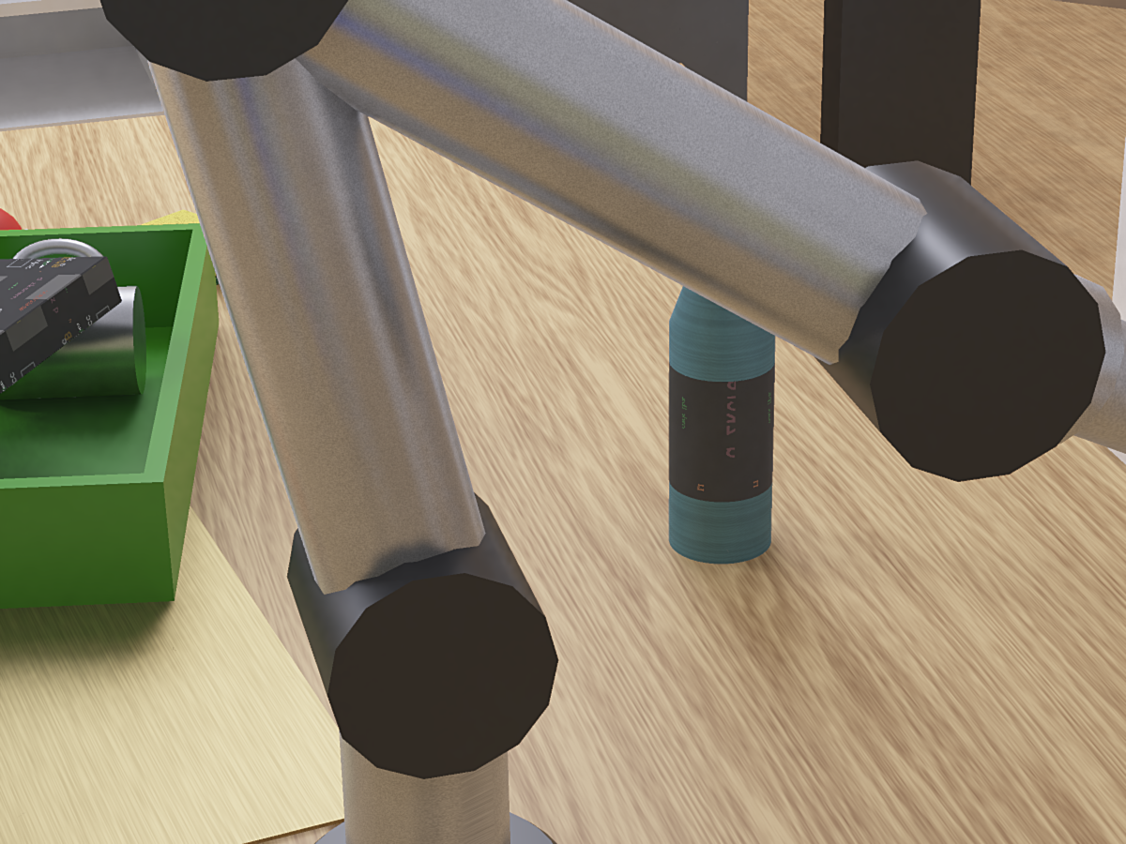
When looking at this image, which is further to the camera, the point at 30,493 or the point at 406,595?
the point at 30,493

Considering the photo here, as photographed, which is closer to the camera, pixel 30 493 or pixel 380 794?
pixel 380 794

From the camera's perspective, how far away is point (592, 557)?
1468mm

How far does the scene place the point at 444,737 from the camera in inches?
40.98

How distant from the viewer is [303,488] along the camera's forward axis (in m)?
1.013

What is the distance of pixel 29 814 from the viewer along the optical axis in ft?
4.056

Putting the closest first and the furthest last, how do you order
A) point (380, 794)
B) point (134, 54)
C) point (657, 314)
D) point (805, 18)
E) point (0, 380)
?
point (380, 794)
point (0, 380)
point (657, 314)
point (134, 54)
point (805, 18)

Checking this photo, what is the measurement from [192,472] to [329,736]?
312mm

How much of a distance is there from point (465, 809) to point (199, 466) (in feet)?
1.825

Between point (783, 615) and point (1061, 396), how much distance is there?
0.450m

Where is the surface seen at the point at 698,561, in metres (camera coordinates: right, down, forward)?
(0.078, 0.080, 1.462)

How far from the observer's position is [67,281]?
1.535 m

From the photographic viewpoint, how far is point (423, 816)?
1074 millimetres

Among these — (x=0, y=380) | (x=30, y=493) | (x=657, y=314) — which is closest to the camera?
(x=30, y=493)

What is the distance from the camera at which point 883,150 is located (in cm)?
347.5

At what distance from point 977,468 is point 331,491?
0.830 ft

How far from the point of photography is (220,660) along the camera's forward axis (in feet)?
4.480

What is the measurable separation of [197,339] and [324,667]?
0.629 metres

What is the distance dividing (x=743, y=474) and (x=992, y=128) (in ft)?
8.977

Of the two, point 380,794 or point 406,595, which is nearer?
point 406,595

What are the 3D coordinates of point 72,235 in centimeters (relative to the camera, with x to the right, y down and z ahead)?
(-33.6, -12.8, 174.0)

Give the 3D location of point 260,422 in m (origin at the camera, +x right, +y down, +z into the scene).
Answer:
(-0.196, 0.000, 1.641)

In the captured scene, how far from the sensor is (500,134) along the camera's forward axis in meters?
0.932
